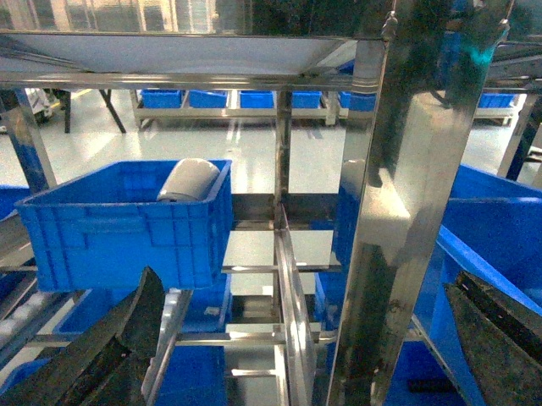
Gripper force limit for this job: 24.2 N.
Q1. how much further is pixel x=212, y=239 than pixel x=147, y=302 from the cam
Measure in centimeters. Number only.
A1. 52.7

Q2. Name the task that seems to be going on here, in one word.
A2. Sorting

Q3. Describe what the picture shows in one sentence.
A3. Dark gripper fingers reach in from the lower corners toward a metal rack holding blue crates, one of which has a rounded whitish object in it.

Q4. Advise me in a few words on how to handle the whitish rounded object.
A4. Grip it gently and lift straight up.

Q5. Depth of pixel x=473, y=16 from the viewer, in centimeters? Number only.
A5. 10.8

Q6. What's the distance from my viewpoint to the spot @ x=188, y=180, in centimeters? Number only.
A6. 83.1

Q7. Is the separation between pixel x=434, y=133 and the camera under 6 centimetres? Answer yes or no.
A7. no

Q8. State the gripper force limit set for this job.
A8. 24.2 N

